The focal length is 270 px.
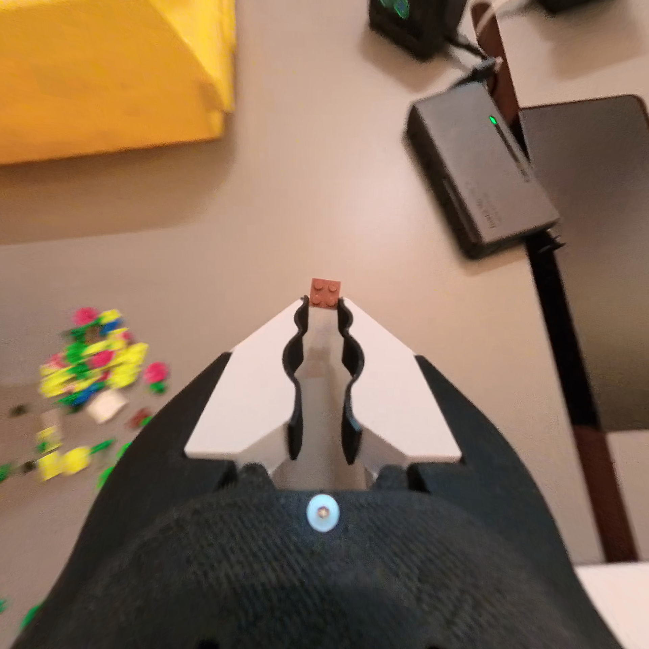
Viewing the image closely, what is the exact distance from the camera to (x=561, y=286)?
0.650 ft

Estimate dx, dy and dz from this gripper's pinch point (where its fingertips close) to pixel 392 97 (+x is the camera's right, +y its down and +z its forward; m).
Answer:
(0.059, -0.181, 0.082)

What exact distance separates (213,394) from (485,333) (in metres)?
0.188

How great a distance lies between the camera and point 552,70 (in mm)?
229

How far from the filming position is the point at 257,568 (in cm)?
4.3

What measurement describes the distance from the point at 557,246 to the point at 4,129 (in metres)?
0.417

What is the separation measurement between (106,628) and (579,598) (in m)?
0.071

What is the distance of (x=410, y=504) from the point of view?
51 millimetres

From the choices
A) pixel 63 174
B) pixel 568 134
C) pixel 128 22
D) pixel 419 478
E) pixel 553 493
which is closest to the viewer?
pixel 419 478

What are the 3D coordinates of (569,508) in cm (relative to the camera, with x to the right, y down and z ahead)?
(15.3, 11.5, 17.0)

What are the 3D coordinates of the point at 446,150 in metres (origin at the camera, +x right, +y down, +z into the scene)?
(0.089, -0.126, 0.198)

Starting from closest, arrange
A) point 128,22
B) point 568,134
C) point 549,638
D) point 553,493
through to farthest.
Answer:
point 549,638, point 128,22, point 553,493, point 568,134

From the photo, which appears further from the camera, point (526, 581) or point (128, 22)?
point (128, 22)

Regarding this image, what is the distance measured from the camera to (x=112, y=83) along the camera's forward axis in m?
0.182

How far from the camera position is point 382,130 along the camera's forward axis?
230mm

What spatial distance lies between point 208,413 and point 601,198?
30.1 cm

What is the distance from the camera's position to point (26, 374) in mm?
211

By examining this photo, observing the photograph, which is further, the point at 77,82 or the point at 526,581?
the point at 77,82

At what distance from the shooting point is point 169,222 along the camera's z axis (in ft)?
0.745

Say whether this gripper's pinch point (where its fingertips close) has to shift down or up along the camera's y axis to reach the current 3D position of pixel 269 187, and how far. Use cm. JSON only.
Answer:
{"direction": "up", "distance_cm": 10.0}

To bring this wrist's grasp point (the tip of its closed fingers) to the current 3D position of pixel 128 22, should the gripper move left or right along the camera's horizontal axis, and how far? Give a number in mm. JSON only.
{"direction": "left", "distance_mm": 107}

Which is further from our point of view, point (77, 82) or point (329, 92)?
point (329, 92)

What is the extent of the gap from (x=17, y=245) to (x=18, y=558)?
0.778ft

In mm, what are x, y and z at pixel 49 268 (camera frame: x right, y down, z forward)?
(-228, -46, 226)

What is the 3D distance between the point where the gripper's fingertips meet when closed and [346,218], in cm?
9.8

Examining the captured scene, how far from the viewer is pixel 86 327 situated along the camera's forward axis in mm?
208

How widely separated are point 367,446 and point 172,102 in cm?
26.2
